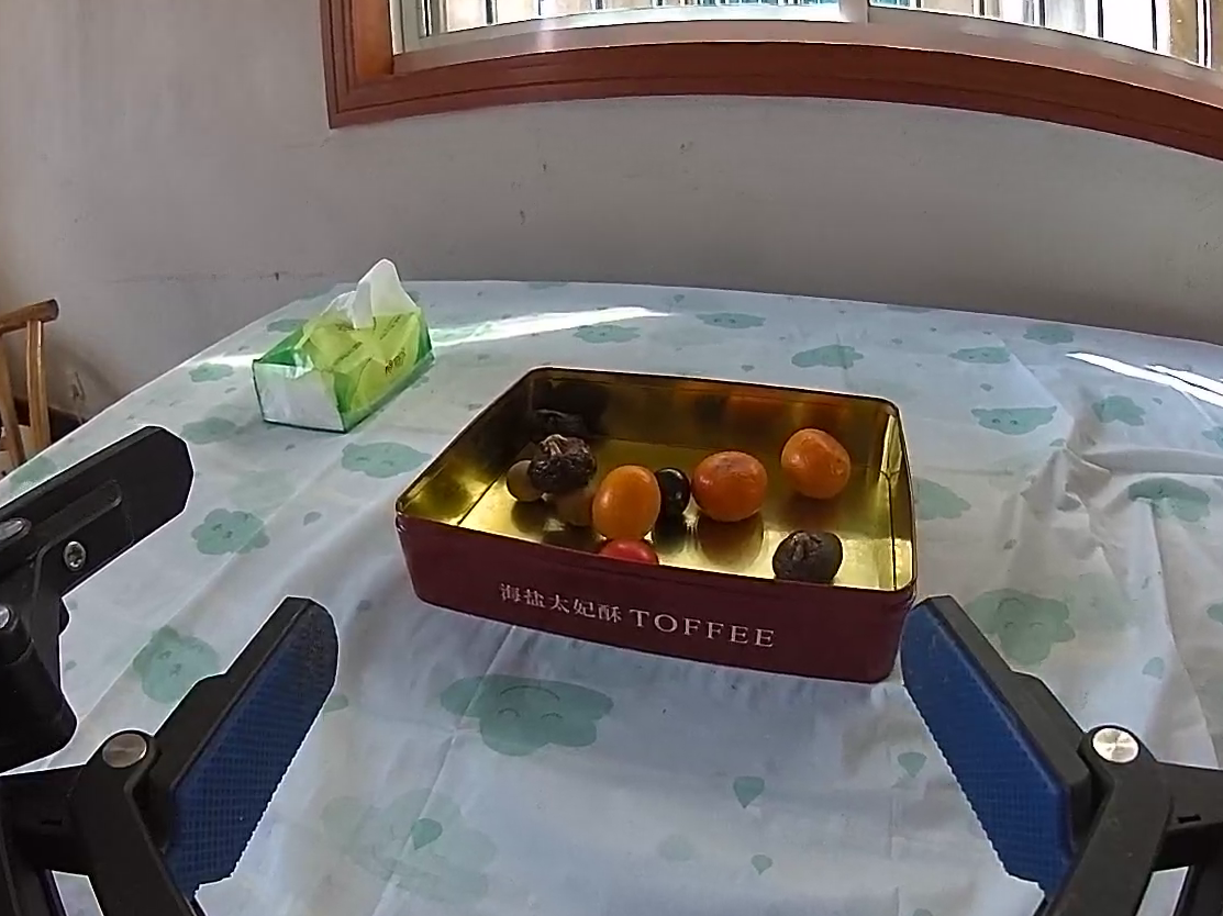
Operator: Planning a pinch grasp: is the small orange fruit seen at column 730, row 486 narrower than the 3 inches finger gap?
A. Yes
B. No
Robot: A
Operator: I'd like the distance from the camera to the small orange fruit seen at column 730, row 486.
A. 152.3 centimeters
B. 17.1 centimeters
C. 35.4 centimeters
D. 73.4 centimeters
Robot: C
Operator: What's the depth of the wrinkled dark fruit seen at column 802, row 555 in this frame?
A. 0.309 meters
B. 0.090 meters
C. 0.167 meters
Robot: A
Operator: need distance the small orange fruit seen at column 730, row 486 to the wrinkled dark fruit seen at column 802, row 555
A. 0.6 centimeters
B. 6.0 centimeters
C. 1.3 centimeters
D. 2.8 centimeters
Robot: B
